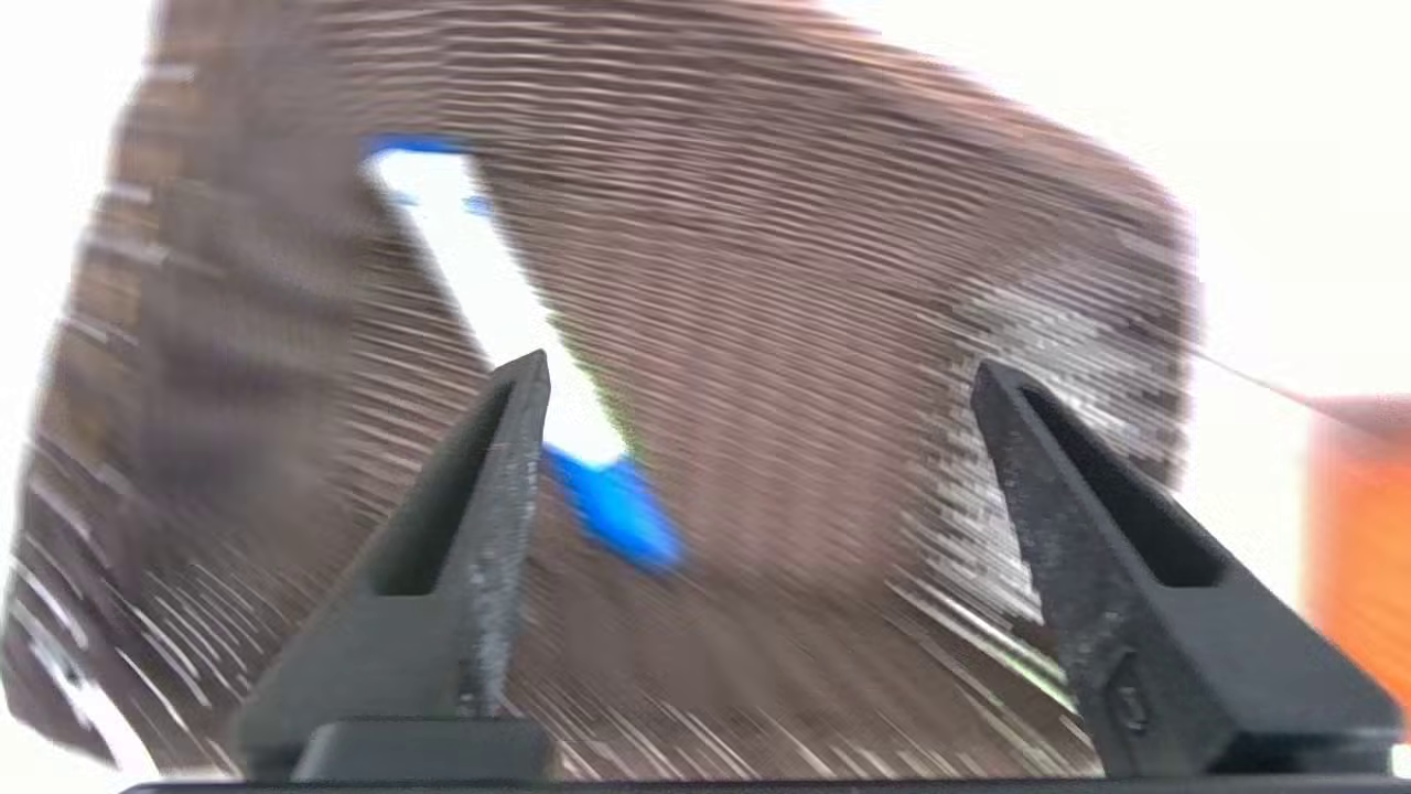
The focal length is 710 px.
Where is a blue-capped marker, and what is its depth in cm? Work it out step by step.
Position in the image: (419, 167)
Opposite edges: (403, 137), (666, 569)
Apparent size = sqrt((666 - 403)^2 + (569 - 137)^2) = 506 px
True size ≈ 17.5 cm
Depth = focal length * true size / apparent size = 710 * 17.5 / 506 = 24.6 cm
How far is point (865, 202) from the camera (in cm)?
25.0
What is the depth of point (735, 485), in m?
0.278
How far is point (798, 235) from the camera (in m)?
0.273
